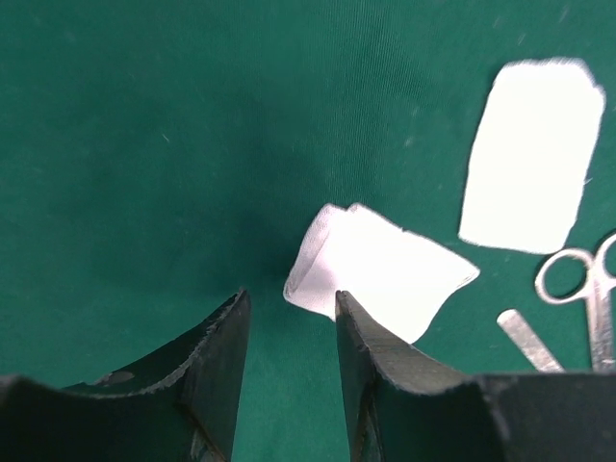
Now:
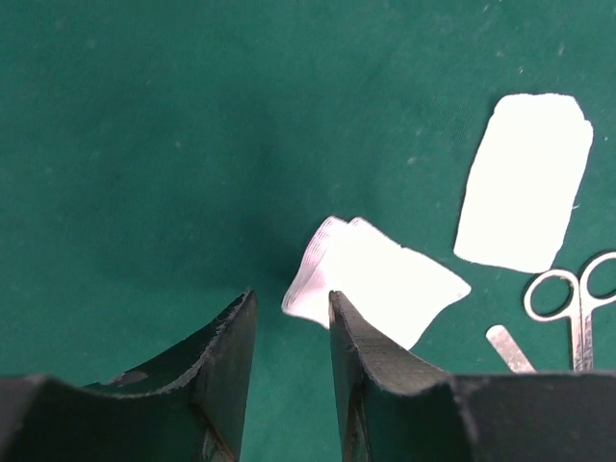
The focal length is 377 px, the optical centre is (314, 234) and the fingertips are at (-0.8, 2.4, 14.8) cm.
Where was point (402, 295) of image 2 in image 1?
[407, 282]
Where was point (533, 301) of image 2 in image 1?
[546, 283]
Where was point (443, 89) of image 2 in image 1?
[438, 65]
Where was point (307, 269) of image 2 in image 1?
[306, 258]
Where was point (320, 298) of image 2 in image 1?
[322, 288]
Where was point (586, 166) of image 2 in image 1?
[598, 136]
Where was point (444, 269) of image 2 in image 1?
[449, 252]
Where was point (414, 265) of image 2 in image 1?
[417, 250]
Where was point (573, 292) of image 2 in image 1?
[587, 272]
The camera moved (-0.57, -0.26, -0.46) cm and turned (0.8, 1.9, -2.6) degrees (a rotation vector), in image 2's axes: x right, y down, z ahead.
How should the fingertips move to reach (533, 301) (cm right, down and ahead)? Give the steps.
Same point in image 1: (546, 283)
Lens distortion: small
Corrected for the turn = (546, 283) rotated by (-0.8, -1.9, 2.6) degrees = (527, 297)
Parallax in x = 527 - 533 = -6 px, too small to triangulate
Estimated depth ≈ 17.8 cm
Right of the camera ≈ 10.5 cm
Down from the camera ≈ 3.2 cm
From the fingertips = (right, down, depth) - fingertips = (10.5, 3.2, 17.8) - (-0.8, 2.4, 14.8) = (11.3, 0.8, 3.0) cm
Would the fingertips close on that exact spot? no
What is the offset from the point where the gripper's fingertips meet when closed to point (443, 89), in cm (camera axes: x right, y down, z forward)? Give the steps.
Same point in image 1: (438, 65)
Lens distortion: small
Corrected for the turn = (438, 65) rotated by (-0.8, -1.9, 2.6) degrees = (431, 78)
Parallax in x = 431 - 443 = -12 px
Pixels from centre = 431 - 314 = 117 px
Depth = (focal length × move right - pixels from centre × move ahead) / parallax = (377 × (-0.57) - 117 × (-0.46)) / (-12) = (-214.89 - (-53.82)) / (-12) = -161.07 / (-12) = 13.4 cm
Right of the camera = (x - centre x) × depth / focal length = (443 - 314) × 13.4 / 377 = 4.6 cm
Down from the camera = (y - centre y) × depth / focal length = (89 - 234) × 13.4 / 377 = -5.2 cm
From the fingertips = (right, down, depth) - fingertips = (4.6, -5.2, 13.4) - (-0.8, 2.4, 14.8) = (5.4, -7.6, -1.4) cm
Would the fingertips close on that exact spot? no
